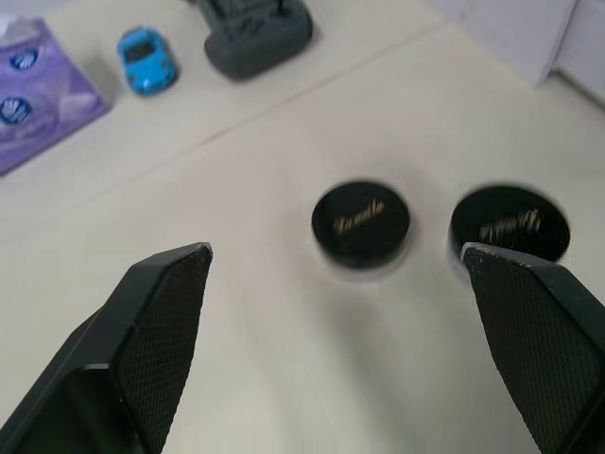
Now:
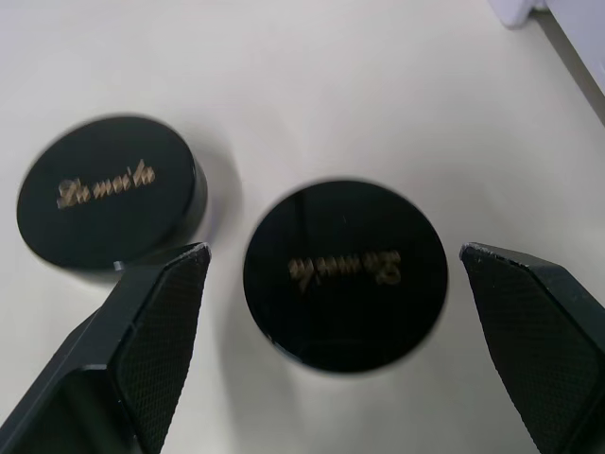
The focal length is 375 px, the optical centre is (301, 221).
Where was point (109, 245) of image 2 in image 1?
[382, 243]
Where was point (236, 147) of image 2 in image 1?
[404, 186]
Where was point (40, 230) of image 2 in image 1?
[341, 244]
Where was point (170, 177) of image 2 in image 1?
[398, 203]
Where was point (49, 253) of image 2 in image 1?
[352, 254]
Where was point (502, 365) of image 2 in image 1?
on the gripper
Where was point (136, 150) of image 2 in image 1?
[373, 194]
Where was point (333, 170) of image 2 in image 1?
[469, 185]
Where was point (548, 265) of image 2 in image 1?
on the gripper
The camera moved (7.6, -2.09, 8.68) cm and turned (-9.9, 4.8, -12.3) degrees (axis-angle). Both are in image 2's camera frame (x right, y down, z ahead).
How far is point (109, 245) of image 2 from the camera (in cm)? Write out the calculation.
Match in image 1: (382, 243)
Lens distortion: small
Without the rotation = (382, 243) rotated by (9.9, -4.8, 12.3) degrees = (350, 192)
Disparity in x = 350 - 109 = 241 px
Pixels from centre = 350 - 301 = 49 px
Depth = (focal length · move right - pixels from centre · move ahead) / disparity = (375 · 7.6 - 49 · 8.68) / 241 = (2850 - 425.32) / 241 = 2424.68 / 241 = 10.1 cm
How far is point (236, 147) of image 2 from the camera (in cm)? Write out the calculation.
Match in image 1: (404, 186)
Lens distortion: small
Without the rotation = (404, 186) rotated by (9.9, -4.8, 12.3) degrees = (385, 141)
Disparity in x = 385 - 236 = 149 px
Pixels from centre = 385 - 301 = 84 px
Depth = (focal length · move right - pixels from centre · move ahead) / disparity = (375 · 7.6 - 84 · 8.68) / 149 = (2850 - 729.12) / 149 = 2120.88 / 149 = 14.2 cm
